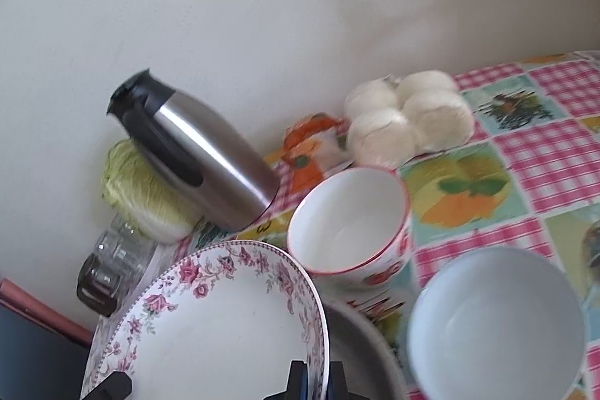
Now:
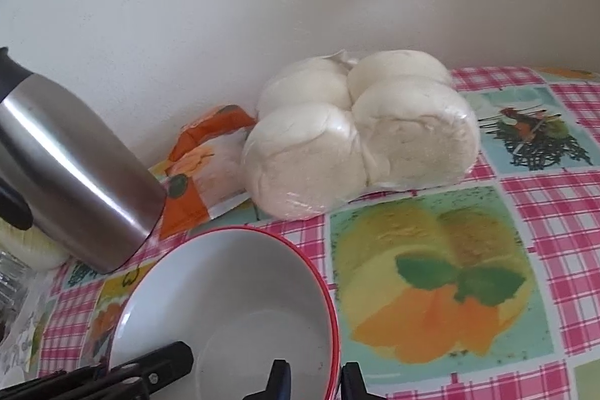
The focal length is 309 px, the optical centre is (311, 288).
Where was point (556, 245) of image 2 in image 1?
[526, 164]
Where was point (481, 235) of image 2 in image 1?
[481, 166]
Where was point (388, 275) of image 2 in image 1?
[434, 191]
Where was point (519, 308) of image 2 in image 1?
[505, 195]
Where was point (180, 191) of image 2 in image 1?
[304, 164]
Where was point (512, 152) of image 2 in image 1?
[500, 121]
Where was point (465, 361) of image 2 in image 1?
[480, 222]
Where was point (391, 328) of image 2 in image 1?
[439, 213]
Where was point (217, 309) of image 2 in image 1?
[345, 214]
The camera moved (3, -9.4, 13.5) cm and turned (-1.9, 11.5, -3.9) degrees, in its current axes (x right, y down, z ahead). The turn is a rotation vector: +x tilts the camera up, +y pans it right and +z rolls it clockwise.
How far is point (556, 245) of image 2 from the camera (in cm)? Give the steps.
Match in image 1: (526, 164)
Lens distortion: too large to triangulate
Depth ~ 13.5 cm
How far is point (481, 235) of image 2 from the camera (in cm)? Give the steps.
Match in image 1: (481, 166)
Lens distortion: too large to triangulate
Depth ~ 15.5 cm
